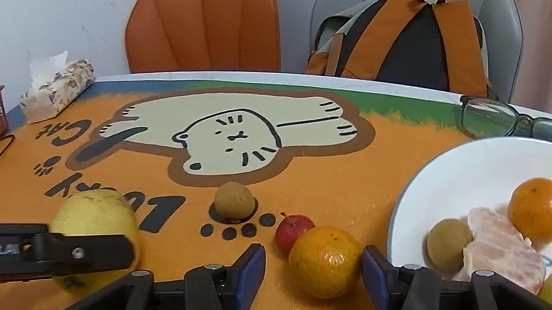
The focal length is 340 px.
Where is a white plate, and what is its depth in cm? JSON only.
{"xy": [478, 173], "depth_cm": 20.3}
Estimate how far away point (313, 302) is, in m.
0.18
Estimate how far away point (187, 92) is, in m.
0.42
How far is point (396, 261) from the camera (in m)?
0.15
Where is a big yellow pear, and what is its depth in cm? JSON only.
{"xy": [95, 212], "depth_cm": 16.1}
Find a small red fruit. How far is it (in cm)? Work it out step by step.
Location: (293, 226)
Opposite edges: (277, 246), (304, 216)
Apparent size = sqrt((304 - 277)^2 + (246 - 216)^2) = 40 px
Real size ≈ 2.5 cm
Depth = focal length * real size / apparent size = 340 * 2.5 / 40 = 21.2 cm
